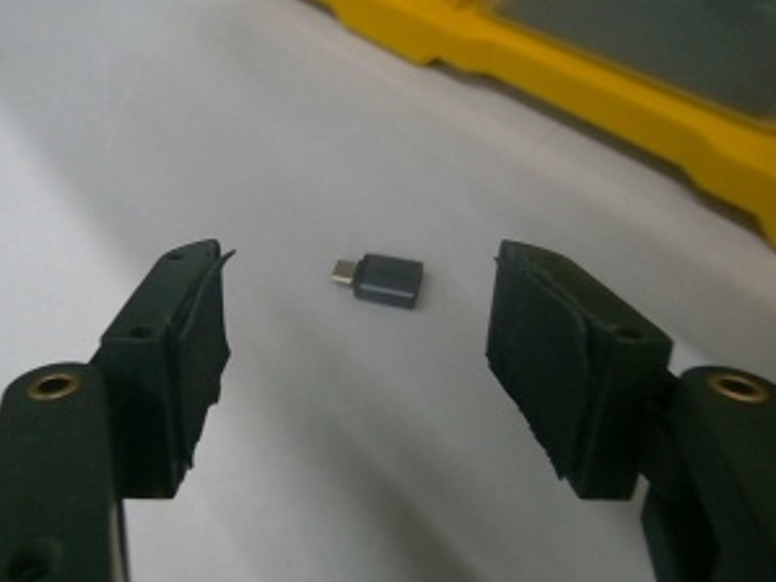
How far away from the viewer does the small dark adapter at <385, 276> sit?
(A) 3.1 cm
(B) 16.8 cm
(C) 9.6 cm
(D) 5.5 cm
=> B
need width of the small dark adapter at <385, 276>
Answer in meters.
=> 0.014 m
